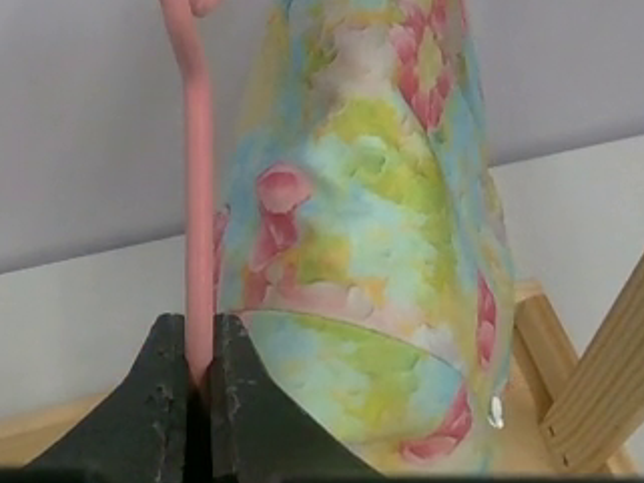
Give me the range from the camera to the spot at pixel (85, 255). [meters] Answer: about 0.71 meters
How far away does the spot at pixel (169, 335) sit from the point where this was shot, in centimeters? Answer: about 13 centimeters
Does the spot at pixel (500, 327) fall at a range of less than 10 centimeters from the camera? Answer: no
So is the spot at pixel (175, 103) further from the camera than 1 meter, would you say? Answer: no
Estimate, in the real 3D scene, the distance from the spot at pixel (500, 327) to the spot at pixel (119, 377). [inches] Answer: about 17 inches
